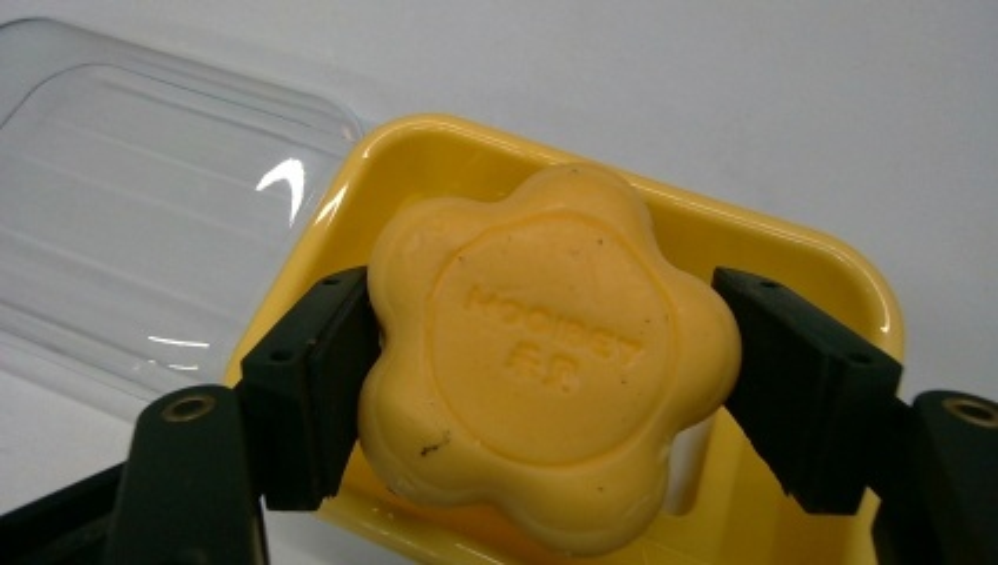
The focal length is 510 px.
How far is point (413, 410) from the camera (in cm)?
7.0
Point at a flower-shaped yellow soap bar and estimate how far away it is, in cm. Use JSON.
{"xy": [559, 356], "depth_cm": 7.0}
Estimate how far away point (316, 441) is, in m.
0.07
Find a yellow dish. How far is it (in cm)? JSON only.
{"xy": [427, 156], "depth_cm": 13.0}
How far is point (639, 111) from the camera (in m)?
0.17
